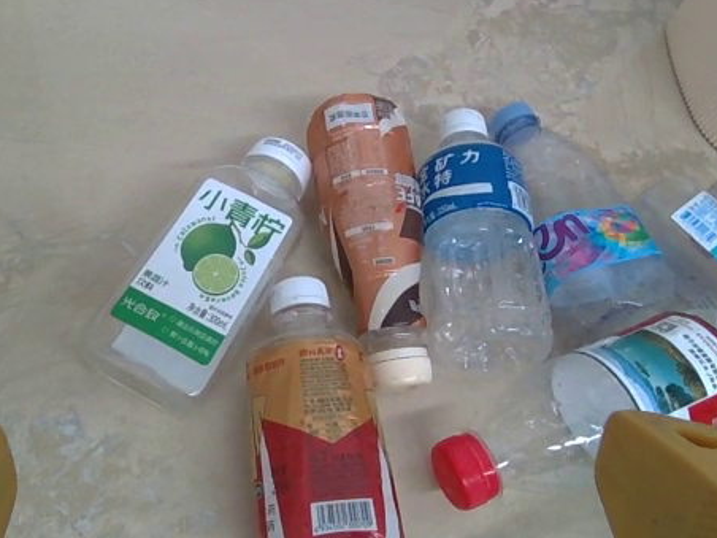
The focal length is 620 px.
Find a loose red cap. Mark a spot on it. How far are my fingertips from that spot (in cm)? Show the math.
Where the fingertips would meet: at (298, 442), depth ≈ 9.4 cm
Loose red cap: at (467, 470), depth ≈ 27.9 cm
Ahead = object depth − fingertip depth = 27.9 − 9.4 = 18.5 cm
Right of the fingertips ≈ 7.8 cm
Down from the fingertips ≈ 8.1 cm
Total distance = √(ahead² + right² + down²) = √(18.5² + 7.8² + 8.1²) = 21.6 cm
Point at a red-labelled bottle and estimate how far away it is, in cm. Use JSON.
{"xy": [321, 451], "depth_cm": 25.0}
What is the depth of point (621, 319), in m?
0.332
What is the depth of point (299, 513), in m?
0.238
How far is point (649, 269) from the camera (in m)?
0.342
